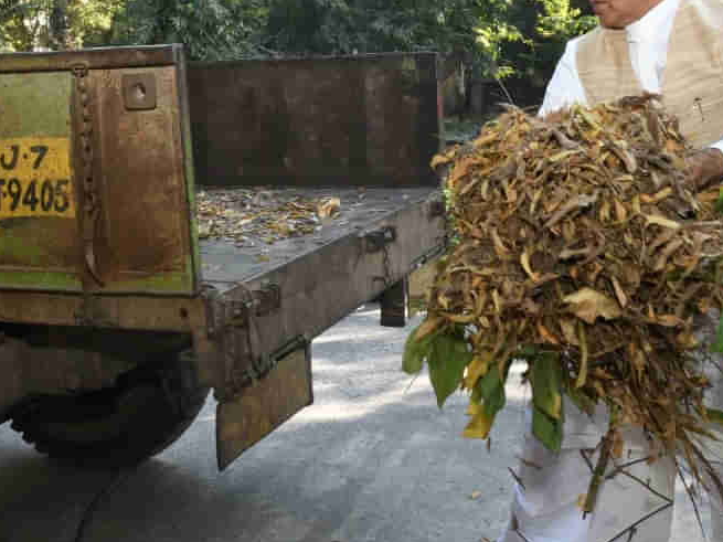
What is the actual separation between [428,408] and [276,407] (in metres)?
2.71

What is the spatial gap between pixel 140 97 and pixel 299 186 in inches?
92.1

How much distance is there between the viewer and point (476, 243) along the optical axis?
2.86 m

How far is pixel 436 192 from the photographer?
197 inches

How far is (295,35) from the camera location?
15.1 meters

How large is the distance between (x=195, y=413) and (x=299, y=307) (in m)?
1.84

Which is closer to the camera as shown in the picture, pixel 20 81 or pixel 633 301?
pixel 633 301

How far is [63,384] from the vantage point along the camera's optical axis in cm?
369

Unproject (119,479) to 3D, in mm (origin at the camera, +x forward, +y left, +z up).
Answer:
(5138, 1013, -876)

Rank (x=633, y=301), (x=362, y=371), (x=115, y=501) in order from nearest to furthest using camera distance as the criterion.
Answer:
(x=633, y=301) → (x=115, y=501) → (x=362, y=371)

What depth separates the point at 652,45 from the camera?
325cm

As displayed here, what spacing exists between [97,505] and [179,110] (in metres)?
2.34

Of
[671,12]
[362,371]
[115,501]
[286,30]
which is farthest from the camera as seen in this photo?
[286,30]

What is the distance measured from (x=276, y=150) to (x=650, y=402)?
299 centimetres

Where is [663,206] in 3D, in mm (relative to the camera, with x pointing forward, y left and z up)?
(2681, -678, 143)

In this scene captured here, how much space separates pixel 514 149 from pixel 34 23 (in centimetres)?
1462

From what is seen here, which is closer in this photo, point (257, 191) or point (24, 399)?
point (24, 399)

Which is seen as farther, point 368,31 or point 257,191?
point 368,31

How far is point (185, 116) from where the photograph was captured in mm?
3124

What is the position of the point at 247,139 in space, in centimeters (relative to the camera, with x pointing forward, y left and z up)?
(553, 52, 60)

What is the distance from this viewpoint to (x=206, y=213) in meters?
4.77

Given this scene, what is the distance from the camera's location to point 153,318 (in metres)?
3.20

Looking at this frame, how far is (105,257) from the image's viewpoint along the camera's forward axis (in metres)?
3.24
